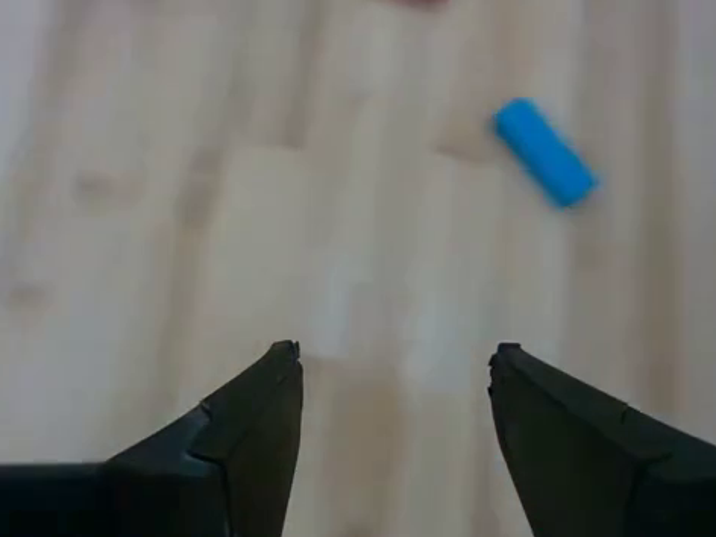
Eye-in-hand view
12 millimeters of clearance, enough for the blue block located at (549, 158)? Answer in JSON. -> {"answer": false}
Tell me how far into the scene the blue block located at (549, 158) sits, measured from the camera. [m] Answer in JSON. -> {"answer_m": 0.310}
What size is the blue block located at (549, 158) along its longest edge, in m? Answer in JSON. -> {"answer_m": 0.077}
